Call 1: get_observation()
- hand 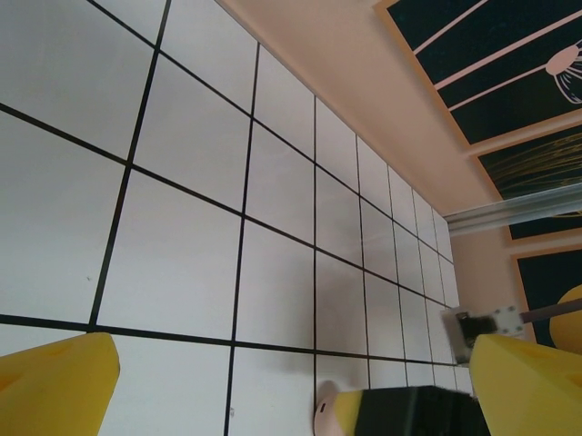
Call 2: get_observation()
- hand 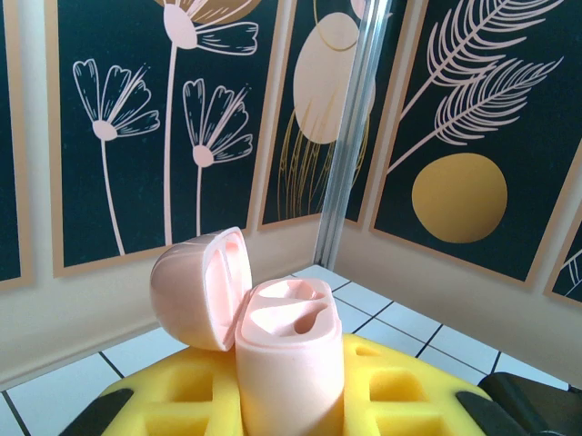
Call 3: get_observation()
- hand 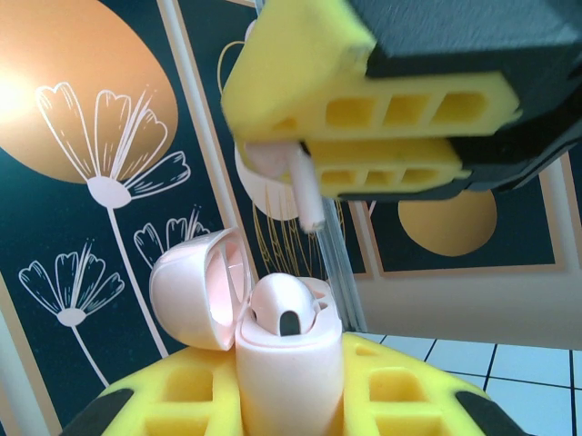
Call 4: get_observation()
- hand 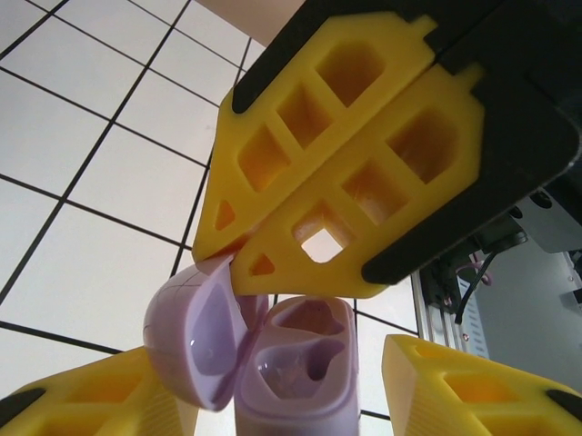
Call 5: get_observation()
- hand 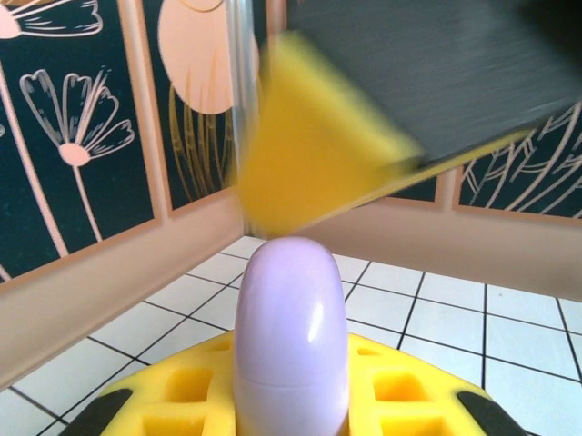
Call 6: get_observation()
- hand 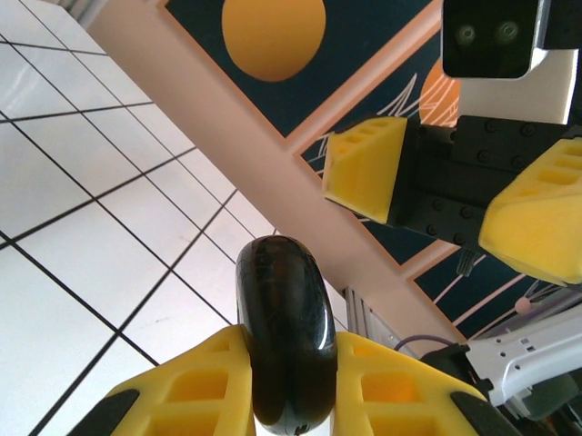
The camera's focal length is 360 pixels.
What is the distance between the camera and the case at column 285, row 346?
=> 7 centimeters.
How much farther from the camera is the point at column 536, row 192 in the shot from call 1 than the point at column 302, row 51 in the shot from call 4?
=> 66 centimeters.
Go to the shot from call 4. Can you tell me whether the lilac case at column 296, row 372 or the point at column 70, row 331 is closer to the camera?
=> The lilac case at column 296, row 372.
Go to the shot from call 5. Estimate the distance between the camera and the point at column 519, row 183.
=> 60 centimeters.
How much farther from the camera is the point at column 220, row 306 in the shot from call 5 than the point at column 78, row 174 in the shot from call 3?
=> 12 centimeters.
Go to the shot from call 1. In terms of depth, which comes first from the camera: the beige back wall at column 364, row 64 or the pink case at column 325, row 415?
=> The pink case.
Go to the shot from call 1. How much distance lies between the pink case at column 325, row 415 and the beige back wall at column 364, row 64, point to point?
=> 39 centimeters.
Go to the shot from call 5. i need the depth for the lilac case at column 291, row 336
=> 6 centimeters.
